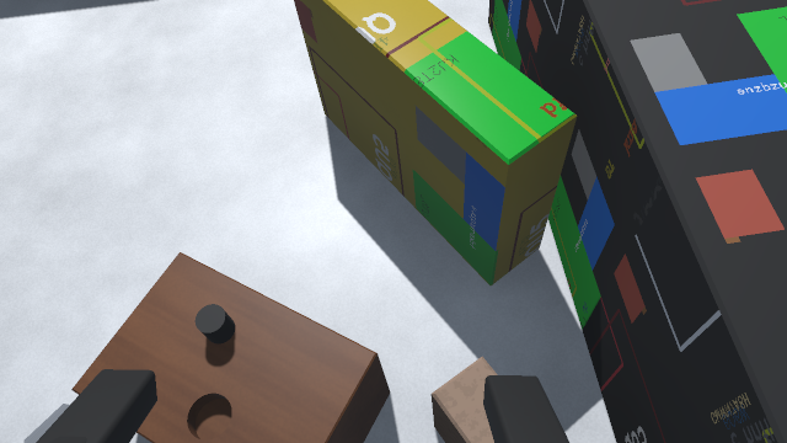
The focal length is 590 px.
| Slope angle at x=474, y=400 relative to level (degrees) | 0 |
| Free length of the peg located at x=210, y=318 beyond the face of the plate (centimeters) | 0.9 |
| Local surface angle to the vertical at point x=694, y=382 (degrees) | 0 |
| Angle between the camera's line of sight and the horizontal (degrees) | 59 |
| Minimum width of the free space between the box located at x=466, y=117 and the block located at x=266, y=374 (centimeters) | 5.2 |
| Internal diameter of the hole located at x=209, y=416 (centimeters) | 1.2 |
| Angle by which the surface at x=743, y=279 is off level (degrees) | 0 |
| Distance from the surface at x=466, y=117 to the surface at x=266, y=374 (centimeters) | 8.8 |
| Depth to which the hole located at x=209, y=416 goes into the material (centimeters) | 0.6 |
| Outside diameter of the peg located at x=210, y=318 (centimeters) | 0.8 |
